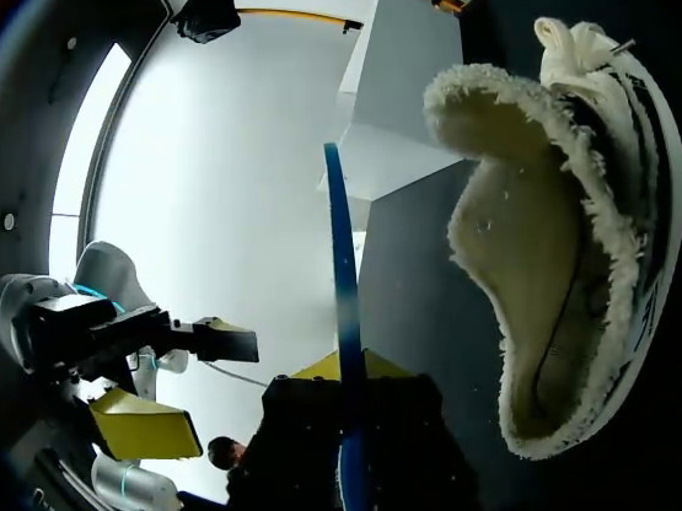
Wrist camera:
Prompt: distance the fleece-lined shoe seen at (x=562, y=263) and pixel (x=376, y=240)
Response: ~45.1 centimeters

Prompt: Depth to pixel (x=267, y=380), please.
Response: ~153.0 centimeters

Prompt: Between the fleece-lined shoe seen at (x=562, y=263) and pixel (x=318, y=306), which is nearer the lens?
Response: The fleece-lined shoe seen at (x=562, y=263)

